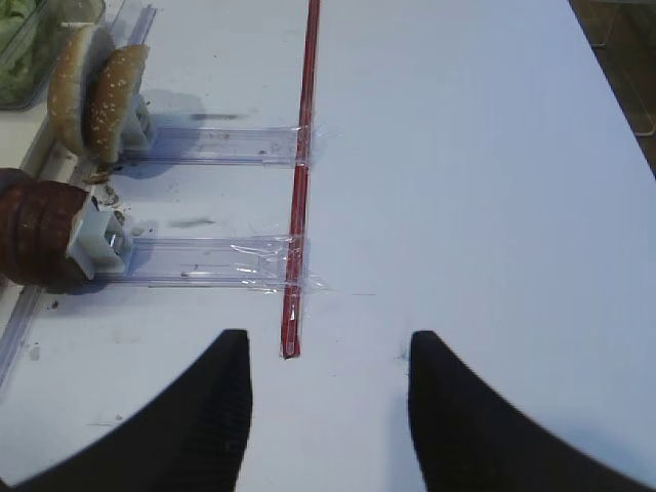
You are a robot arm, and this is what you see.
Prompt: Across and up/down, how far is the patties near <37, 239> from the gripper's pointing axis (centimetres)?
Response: Left: 16.3 centimeters and down: 3.4 centimeters.

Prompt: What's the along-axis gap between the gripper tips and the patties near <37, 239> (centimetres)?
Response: 16.3 centimeters.

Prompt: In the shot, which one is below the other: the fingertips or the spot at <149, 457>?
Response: The spot at <149, 457>.

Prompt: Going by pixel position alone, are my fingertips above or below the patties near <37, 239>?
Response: Below.

